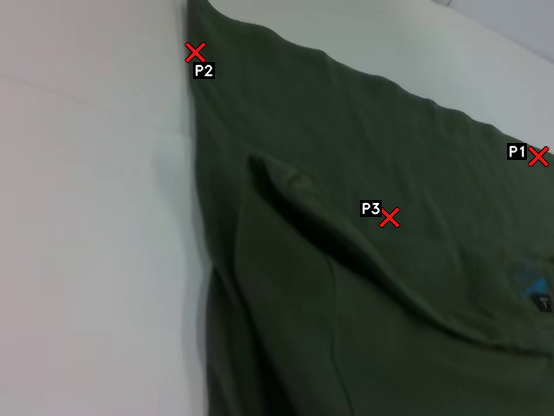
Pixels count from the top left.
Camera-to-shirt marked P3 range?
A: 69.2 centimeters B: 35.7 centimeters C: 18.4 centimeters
B: 35.7 centimeters

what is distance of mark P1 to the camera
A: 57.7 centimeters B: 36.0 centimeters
A: 57.7 centimeters

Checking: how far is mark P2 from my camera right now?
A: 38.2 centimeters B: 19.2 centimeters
A: 38.2 centimeters

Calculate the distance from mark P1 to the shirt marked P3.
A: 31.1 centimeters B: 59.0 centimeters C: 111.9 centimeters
A: 31.1 centimeters

